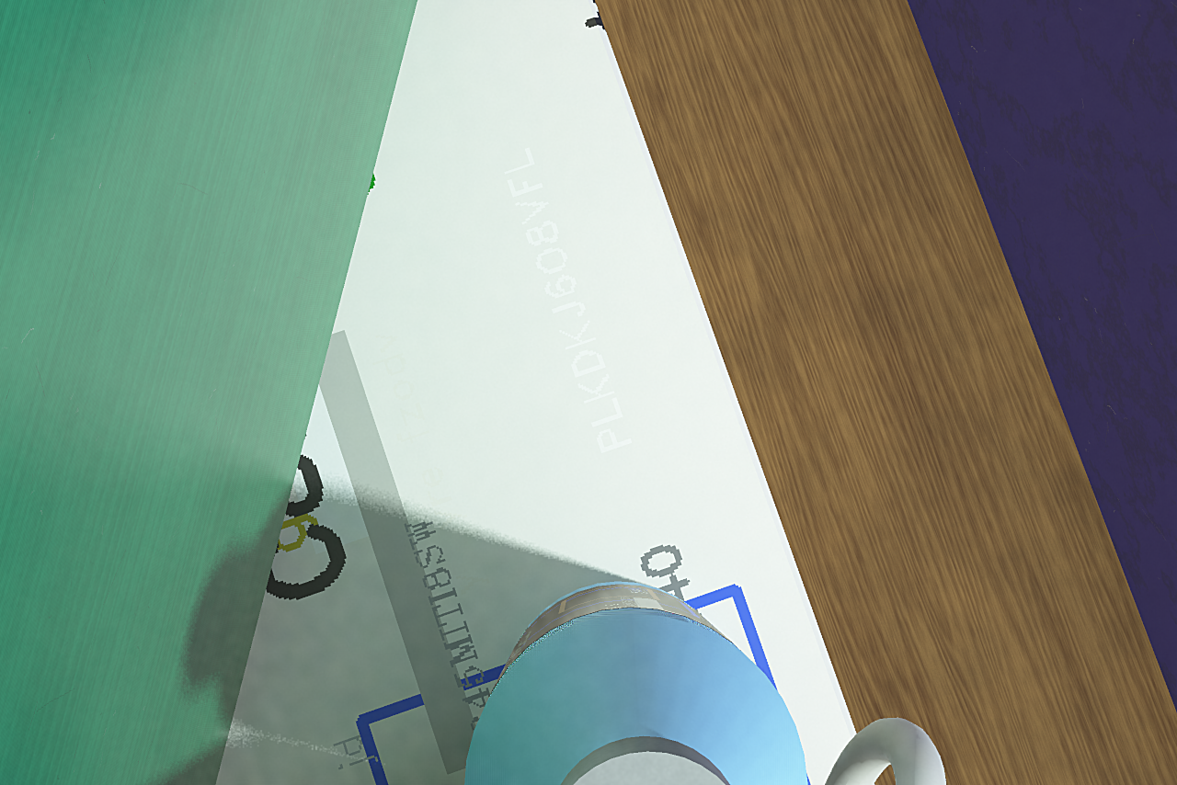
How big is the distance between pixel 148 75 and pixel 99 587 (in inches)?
3.43

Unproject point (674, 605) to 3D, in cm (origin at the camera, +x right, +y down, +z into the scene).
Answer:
(1.8, 4.5, 28.2)

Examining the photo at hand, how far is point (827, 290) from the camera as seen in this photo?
3.398ft

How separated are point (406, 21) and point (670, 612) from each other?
0.613 ft

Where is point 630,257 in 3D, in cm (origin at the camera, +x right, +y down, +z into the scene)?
(1.1, -3.6, 35.7)

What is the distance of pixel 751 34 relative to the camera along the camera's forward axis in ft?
3.458

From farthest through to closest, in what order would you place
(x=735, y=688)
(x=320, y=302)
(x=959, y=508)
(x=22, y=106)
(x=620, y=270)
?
(x=959, y=508) > (x=620, y=270) > (x=320, y=302) > (x=735, y=688) > (x=22, y=106)

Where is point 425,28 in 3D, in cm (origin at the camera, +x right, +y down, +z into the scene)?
(-4.5, -10.0, 36.3)

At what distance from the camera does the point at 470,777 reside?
0.763ft

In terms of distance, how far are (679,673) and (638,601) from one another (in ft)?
0.162

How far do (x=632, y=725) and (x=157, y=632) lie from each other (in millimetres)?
108

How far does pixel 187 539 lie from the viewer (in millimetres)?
268

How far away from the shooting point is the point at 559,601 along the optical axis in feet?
1.084

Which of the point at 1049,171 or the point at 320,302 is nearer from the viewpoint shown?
the point at 320,302

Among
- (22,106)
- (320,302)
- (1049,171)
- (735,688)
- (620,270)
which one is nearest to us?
(22,106)

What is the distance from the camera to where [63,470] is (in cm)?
19.7

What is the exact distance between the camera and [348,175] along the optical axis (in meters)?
0.332

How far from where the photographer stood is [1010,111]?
36.84 inches

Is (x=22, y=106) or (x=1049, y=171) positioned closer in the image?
(x=22, y=106)

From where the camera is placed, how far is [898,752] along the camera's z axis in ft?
0.892

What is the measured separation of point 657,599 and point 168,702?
107mm

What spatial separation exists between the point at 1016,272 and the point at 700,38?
12.16 inches

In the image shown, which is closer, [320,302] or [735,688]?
[735,688]
